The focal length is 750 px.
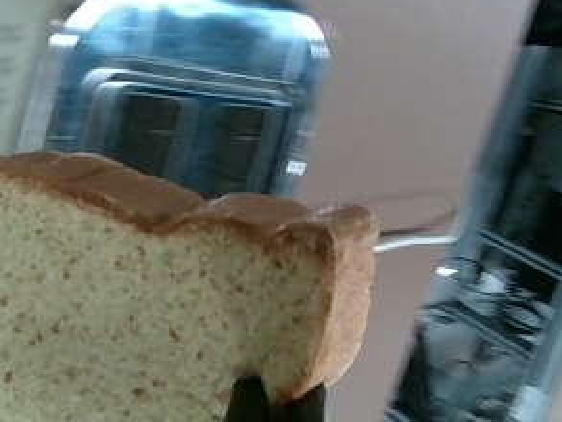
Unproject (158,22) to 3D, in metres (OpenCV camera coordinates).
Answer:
(-0.048, -0.074, 0.288)

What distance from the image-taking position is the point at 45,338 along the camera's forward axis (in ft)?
0.582

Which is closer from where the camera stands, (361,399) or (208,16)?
(208,16)

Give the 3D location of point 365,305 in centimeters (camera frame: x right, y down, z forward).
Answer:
(1.9, 2.1, 16.5)

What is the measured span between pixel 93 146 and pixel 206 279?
6.23 inches

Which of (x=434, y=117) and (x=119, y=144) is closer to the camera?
(x=119, y=144)

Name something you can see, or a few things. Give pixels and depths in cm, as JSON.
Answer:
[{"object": "bread", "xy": [91, 319], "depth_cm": 17.1}]

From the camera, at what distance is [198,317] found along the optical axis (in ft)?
0.516

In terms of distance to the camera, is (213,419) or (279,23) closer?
(213,419)

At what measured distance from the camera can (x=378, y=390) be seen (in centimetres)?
93.8

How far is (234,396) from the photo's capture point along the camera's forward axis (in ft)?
0.505

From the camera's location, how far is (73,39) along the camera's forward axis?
0.881ft

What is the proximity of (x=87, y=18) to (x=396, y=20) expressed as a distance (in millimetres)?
446

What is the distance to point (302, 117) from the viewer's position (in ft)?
1.212

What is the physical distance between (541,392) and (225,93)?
1.332 meters

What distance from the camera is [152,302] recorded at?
0.533ft

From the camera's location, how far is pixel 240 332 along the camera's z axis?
152 millimetres

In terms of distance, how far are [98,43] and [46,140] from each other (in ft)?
0.136
